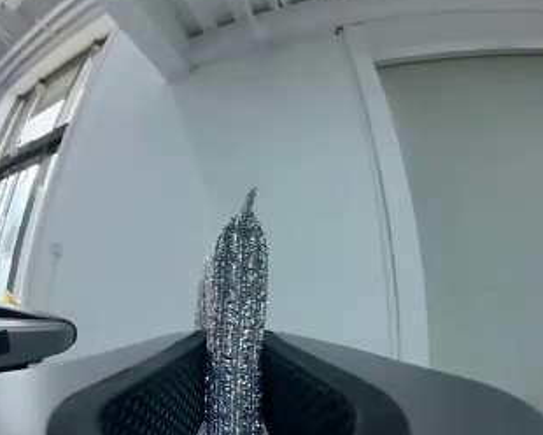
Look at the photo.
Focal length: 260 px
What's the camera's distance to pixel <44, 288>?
roughly 1320 millimetres

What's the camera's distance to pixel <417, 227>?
roughly 1025 millimetres

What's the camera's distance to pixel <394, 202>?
roughly 924 millimetres

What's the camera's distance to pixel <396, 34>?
roughly 1140 millimetres

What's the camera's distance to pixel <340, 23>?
roughly 1179 millimetres

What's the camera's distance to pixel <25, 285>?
roughly 1383 millimetres

